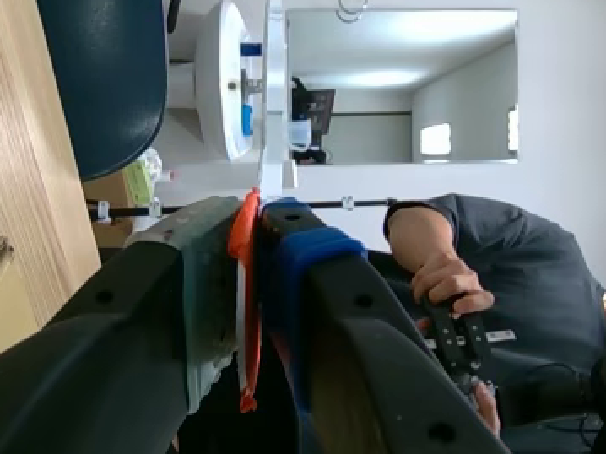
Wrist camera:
For the point at (39, 85) versus the person @ (510, 264), the deeper object is the person @ (510, 264).
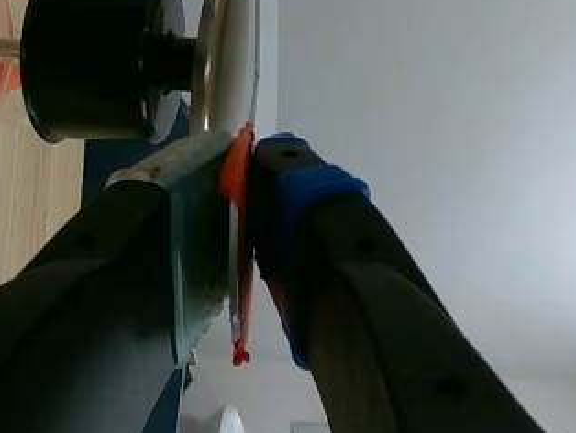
For the point at (463, 76) versus the metal plate @ (219, 41), the deeper object is the point at (463, 76).
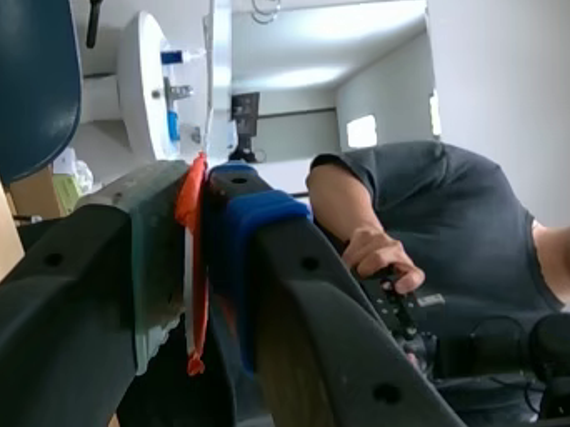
For the point at (174, 125) versus the person @ (454, 226), the deeper object is the point at (174, 125).
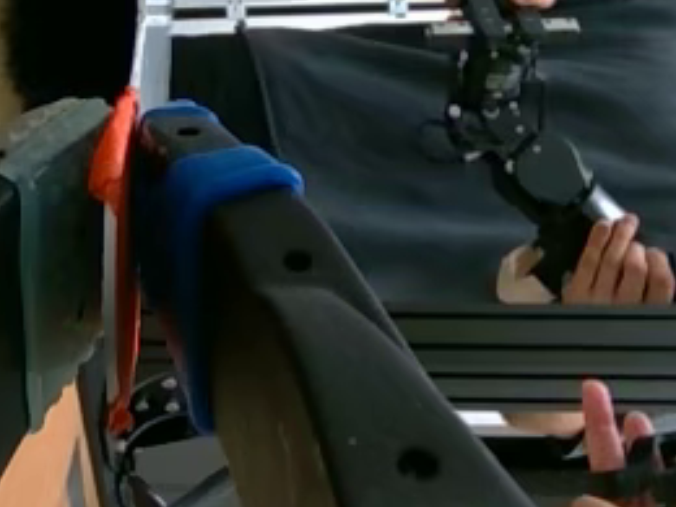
For the point at (149, 482) versus the point at (674, 162), the deeper object is the point at (674, 162).
